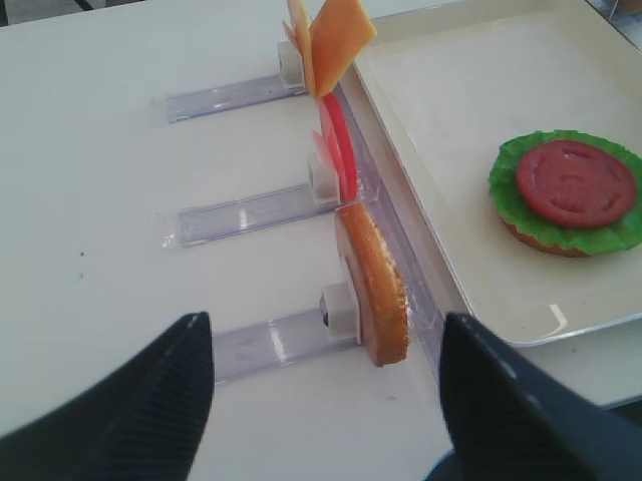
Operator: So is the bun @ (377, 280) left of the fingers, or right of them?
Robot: Right.
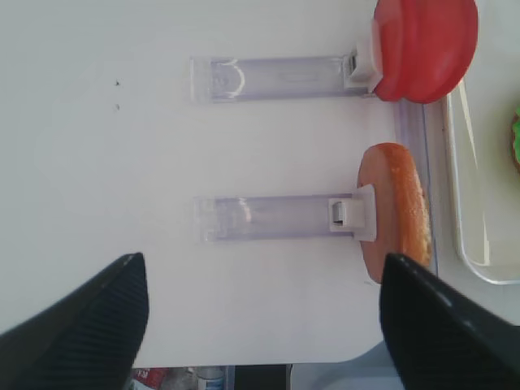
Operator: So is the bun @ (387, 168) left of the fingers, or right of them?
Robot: Right.
